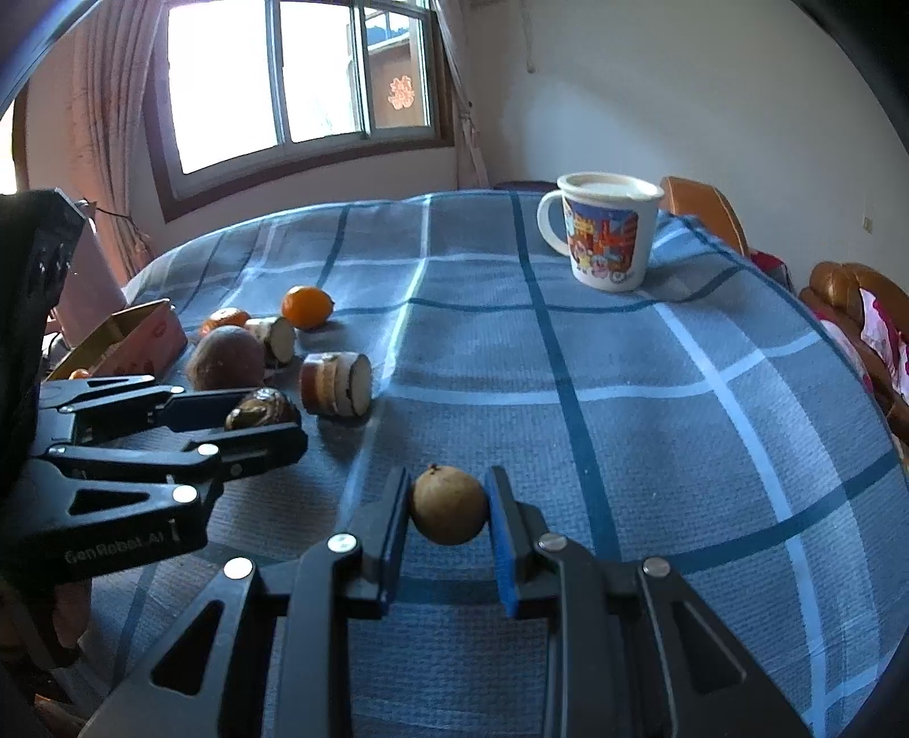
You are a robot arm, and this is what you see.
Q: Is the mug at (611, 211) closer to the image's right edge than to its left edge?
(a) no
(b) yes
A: b
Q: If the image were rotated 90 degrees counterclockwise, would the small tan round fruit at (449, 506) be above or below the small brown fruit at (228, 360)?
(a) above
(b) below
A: a
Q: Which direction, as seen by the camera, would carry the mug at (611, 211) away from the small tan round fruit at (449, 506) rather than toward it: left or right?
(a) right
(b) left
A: a
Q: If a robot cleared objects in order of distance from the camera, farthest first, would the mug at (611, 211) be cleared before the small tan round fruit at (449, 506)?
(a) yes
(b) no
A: a
